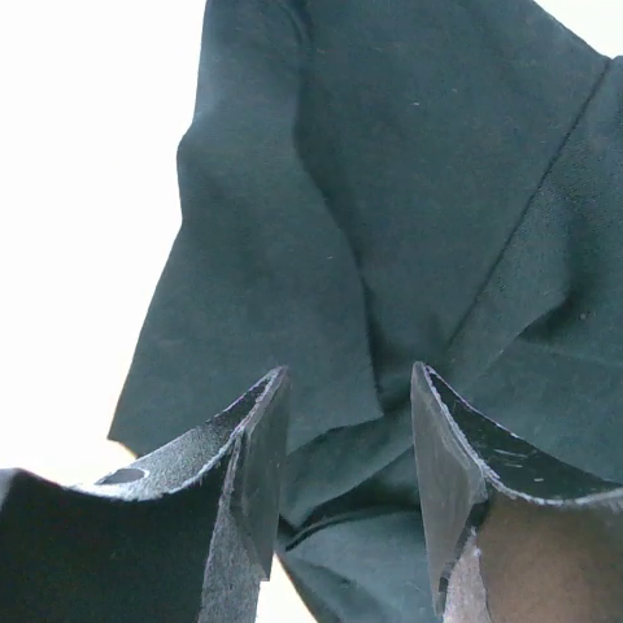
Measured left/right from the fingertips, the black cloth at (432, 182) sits 2.4 cm to the right.
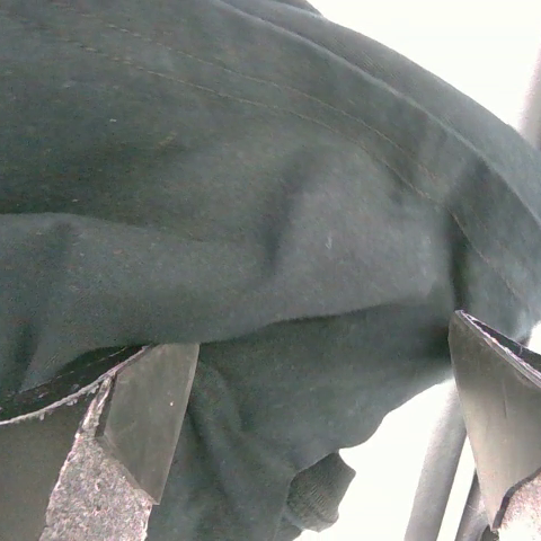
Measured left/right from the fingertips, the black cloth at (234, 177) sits 2.2 cm to the left.
